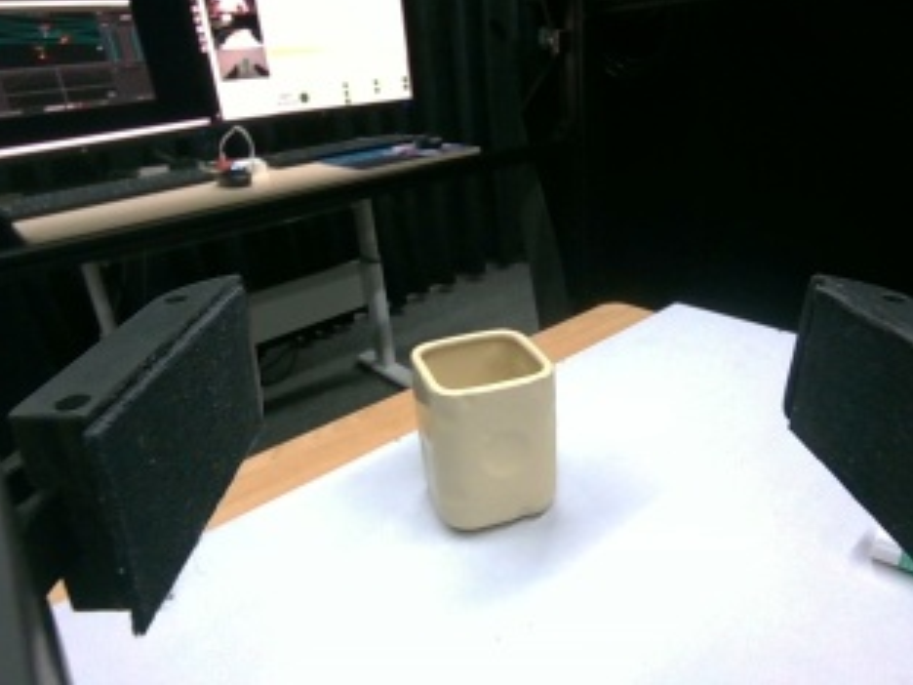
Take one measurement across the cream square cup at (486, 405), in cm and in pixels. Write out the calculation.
Physical size ≈ 12.8 cm
Endpoints: (476, 335), (503, 523)
Size in the image = √((503 − 476)² + (523 − 335)²) = 190 px
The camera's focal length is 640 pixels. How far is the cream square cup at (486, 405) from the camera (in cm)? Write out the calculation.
Distance from the camera = focal length × physical size ÷ size in the image = 640 × 12.8 ÷ 190 = 43.1 cm
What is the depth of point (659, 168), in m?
1.573
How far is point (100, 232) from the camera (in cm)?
101.9
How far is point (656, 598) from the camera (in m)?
0.359
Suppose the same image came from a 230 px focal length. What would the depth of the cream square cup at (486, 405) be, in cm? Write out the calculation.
Distance from the camera = focal length × physical size ÷ size in the image = 230 × 12.8 ÷ 190 = 15.5 cm
